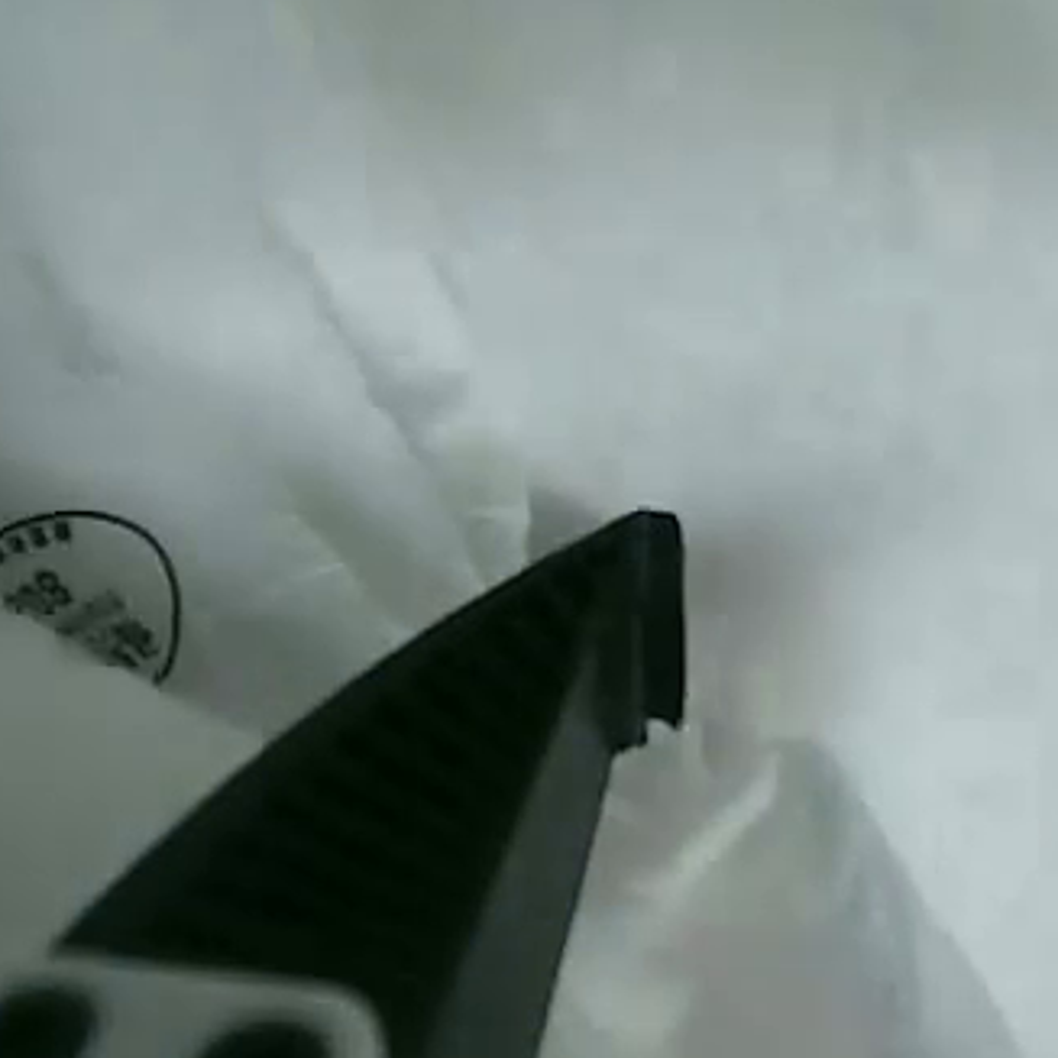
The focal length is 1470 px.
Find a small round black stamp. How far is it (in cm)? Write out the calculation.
Position in the image: (79, 593)
Edge pixels: (3, 527), (181, 627)
Apparent span = √((181 − 3)² + (627 − 527)²) = 204 px
Physical span ≈ 2.4 cm
Distance = focal length × physical span / apparent span = 1470 × 2.4 / 204 = 17.3 cm
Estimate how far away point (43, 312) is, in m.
0.171
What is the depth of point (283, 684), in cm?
18.7
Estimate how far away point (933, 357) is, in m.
0.167
